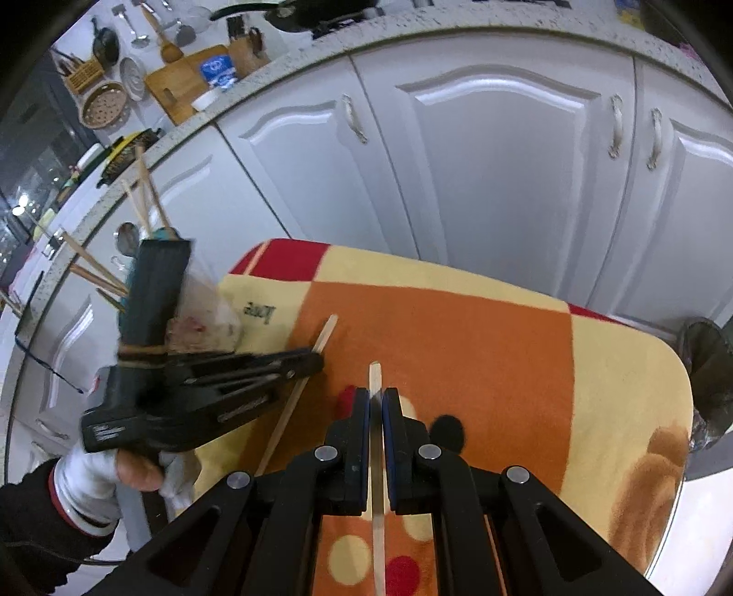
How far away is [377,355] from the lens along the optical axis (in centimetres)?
23.4

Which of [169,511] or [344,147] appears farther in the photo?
[344,147]

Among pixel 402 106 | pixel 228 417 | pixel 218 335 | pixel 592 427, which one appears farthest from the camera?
pixel 402 106

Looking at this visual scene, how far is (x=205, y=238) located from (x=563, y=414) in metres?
0.805

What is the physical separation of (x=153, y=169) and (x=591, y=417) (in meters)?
0.848

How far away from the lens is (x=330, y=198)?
2.168 feet

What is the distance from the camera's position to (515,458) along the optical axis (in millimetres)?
155

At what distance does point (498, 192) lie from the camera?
0.435 meters

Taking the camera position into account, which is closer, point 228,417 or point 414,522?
point 228,417

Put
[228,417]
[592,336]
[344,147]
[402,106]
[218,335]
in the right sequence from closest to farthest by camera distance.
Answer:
[228,417]
[592,336]
[218,335]
[402,106]
[344,147]

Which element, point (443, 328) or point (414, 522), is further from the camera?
point (443, 328)

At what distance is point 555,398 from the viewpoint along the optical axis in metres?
0.164

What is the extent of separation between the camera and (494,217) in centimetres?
49.0

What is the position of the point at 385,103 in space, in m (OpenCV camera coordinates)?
(0.027, -0.382, 0.375)

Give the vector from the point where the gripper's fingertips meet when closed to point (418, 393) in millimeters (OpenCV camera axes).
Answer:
(36, 14, 75)

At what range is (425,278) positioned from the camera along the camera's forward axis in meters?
0.261

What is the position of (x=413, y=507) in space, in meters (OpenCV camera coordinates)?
(0.012, 0.048, 0.064)

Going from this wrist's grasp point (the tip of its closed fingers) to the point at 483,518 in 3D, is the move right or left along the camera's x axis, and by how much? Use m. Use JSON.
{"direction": "right", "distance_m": 0.025}

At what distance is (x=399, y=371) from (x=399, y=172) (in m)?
0.448

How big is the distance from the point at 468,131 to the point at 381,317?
0.361 m

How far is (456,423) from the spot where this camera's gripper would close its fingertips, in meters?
0.086

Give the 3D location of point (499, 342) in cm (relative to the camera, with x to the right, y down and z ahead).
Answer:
(10.1, 1.3, 20.3)

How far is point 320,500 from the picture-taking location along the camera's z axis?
0.064 metres

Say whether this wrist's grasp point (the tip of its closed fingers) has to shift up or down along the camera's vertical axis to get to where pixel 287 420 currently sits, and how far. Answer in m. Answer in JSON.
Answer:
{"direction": "down", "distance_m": 0.045}

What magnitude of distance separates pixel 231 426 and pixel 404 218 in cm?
59.4

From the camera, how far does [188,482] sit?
0.132m

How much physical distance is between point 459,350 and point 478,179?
0.382 m
